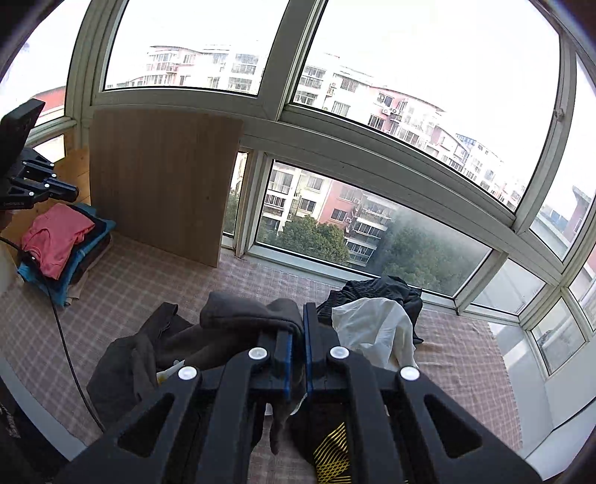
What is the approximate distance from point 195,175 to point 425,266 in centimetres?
79.1

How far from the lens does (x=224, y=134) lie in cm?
45.5

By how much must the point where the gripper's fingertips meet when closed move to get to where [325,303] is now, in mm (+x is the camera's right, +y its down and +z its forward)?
(77, 126, 530)

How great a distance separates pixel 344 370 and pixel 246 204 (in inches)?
22.43

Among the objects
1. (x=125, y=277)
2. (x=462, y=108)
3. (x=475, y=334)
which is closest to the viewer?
(x=462, y=108)

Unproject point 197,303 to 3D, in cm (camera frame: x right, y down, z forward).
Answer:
(-25.9, 14.4, 54.0)

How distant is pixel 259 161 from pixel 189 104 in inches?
9.52

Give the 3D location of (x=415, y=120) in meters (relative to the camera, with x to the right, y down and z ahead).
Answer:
(0.298, -0.325, 0.463)

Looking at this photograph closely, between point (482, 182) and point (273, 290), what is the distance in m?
0.731

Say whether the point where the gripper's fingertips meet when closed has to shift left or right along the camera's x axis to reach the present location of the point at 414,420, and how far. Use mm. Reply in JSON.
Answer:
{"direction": "right", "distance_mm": 32}

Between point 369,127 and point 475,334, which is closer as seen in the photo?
point 369,127

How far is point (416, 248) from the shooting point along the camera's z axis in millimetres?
701

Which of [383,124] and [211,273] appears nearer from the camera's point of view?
[383,124]

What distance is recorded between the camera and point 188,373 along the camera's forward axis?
65mm

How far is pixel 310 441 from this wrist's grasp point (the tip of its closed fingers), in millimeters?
364

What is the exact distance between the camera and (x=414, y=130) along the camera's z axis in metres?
0.479

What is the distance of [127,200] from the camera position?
53.7cm

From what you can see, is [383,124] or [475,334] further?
[475,334]

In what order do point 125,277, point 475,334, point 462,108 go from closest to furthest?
point 462,108
point 125,277
point 475,334

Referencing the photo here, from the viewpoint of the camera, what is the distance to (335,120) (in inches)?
19.29

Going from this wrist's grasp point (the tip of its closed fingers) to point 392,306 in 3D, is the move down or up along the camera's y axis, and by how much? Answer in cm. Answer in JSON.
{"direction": "down", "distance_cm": 10.4}

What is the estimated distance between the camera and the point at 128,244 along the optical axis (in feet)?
1.960

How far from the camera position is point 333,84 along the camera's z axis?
44.1 centimetres

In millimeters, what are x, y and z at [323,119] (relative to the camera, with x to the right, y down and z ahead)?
(61, -311, 491)

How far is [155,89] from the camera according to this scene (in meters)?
0.413

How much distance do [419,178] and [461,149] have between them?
0.591ft

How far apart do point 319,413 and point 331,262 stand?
19.77 inches
